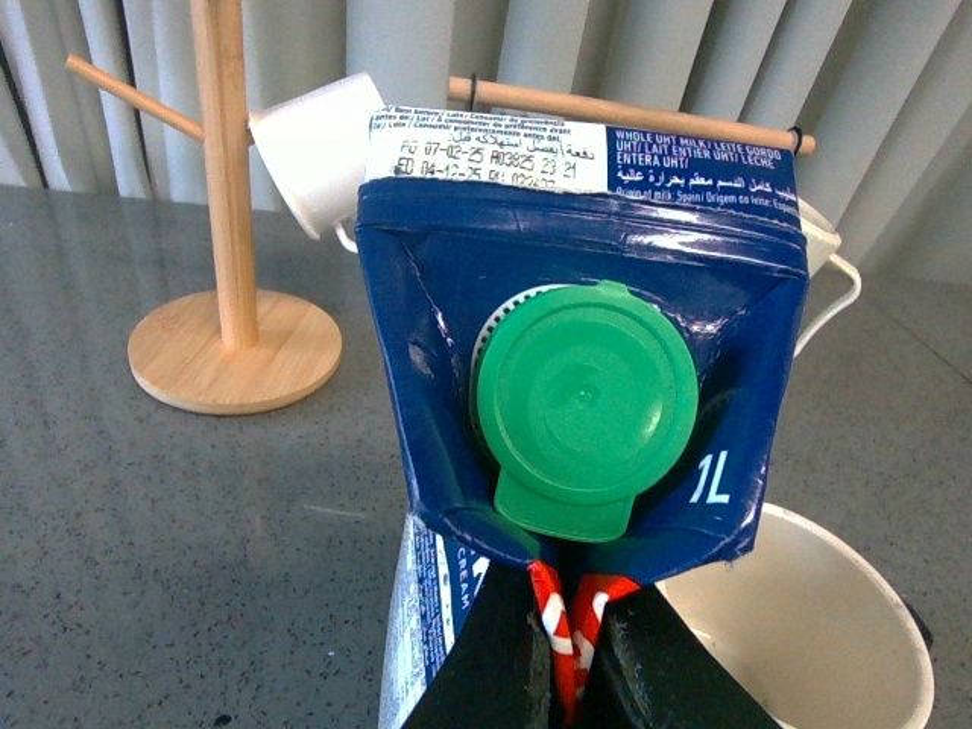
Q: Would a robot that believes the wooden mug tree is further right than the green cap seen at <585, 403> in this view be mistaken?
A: Yes
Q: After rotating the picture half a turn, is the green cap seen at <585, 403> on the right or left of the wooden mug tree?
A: Left
